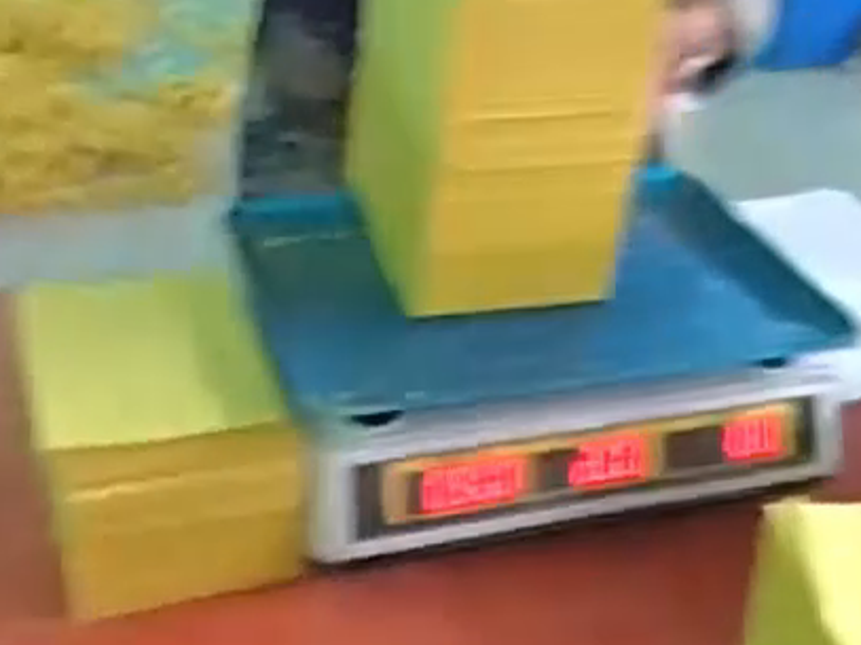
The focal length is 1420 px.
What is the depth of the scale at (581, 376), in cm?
85.7
